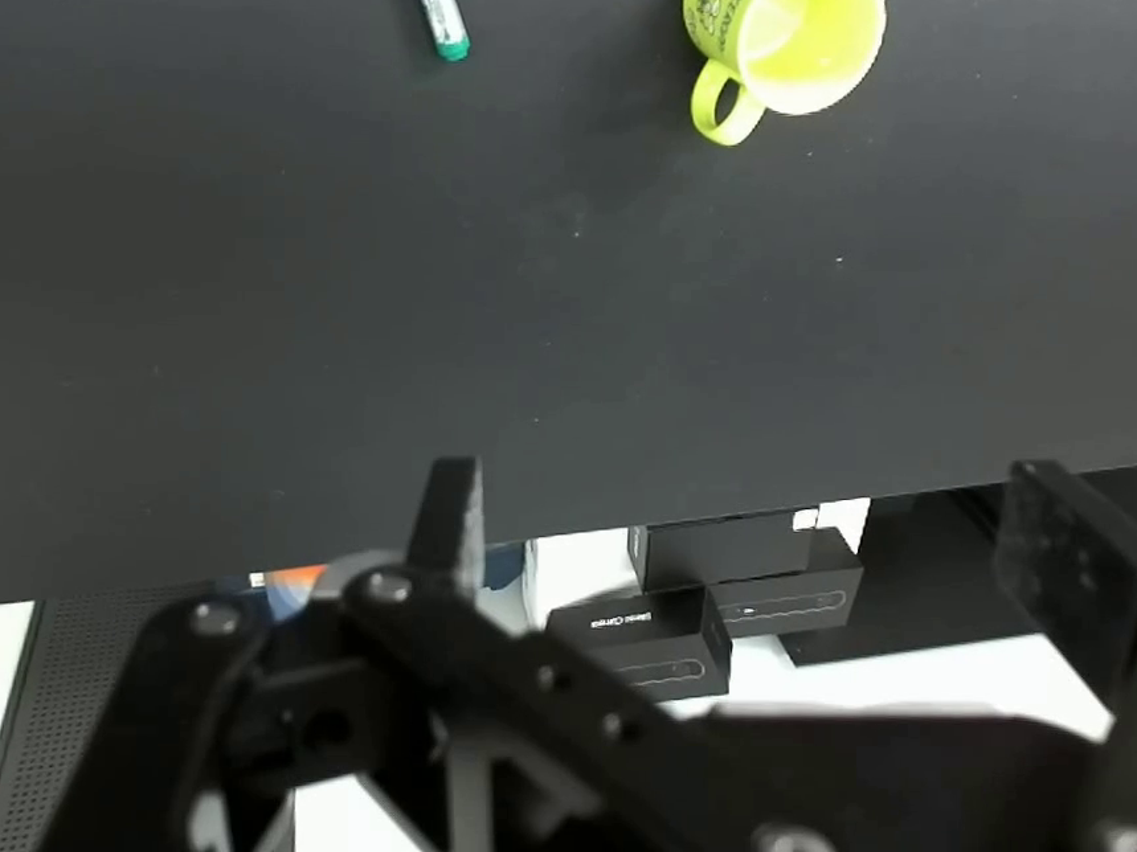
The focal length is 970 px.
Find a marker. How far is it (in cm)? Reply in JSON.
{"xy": [438, 20], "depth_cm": 55.7}
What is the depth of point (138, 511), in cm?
72.0
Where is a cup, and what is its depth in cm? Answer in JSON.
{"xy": [786, 13], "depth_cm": 59.8}
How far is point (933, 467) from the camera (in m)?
0.91
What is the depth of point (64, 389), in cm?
65.1
